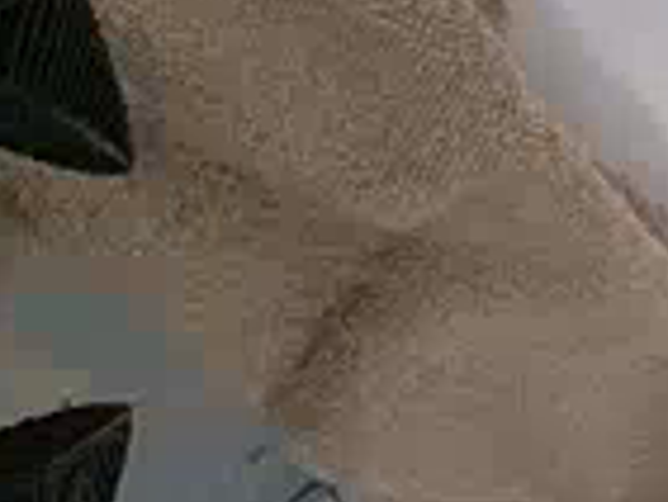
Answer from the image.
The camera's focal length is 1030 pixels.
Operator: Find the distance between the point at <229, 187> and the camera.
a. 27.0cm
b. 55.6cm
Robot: a
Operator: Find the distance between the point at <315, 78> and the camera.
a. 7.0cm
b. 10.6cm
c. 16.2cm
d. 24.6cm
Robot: d
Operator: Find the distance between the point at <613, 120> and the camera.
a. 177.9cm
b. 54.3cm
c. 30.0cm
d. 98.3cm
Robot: c
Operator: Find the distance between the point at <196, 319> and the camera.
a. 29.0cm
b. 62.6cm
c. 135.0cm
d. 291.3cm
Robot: a
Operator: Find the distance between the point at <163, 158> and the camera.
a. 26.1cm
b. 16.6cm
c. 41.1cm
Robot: a
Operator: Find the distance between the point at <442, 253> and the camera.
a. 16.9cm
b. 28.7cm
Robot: b
